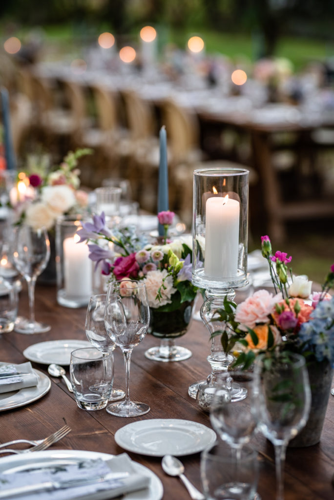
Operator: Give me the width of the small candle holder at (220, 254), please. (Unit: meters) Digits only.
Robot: 0.09
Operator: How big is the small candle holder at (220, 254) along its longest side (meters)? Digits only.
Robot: 0.37
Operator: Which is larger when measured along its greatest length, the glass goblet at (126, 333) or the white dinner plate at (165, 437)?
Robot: glass goblet
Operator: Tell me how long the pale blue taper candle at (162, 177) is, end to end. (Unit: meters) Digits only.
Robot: 0.22
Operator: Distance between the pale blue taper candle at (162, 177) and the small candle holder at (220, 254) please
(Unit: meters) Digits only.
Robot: 0.33
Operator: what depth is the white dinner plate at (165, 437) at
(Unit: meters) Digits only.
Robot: 1.72
